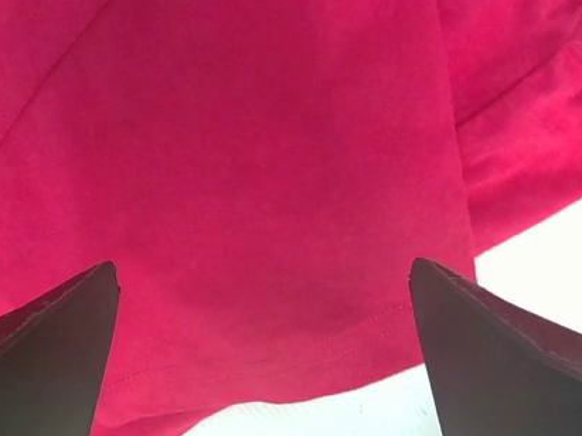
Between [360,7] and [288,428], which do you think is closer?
[360,7]

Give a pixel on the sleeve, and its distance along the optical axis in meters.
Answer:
[578, 89], 0.172 meters

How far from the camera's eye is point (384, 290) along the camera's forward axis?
0.209 m

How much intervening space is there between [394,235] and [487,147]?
42 mm

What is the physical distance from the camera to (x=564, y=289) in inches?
9.28

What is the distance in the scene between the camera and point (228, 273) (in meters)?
0.209

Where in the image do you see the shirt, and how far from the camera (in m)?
(240,116), 0.181 m

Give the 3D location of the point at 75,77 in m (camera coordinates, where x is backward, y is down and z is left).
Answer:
(-0.176, -0.045, 0.069)

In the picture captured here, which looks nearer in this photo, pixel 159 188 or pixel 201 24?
pixel 201 24

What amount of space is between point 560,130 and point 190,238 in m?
0.130

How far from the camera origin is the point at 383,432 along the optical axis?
0.290 meters

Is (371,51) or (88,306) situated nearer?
(88,306)

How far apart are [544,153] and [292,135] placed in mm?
85

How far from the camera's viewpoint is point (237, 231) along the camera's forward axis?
7.98 inches

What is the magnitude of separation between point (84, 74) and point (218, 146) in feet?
0.160

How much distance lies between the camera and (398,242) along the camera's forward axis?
7.74 inches

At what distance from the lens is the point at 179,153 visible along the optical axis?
189mm

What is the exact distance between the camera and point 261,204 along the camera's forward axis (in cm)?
19.6

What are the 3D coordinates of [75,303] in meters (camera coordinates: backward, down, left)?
(-0.118, 0.018, 0.046)
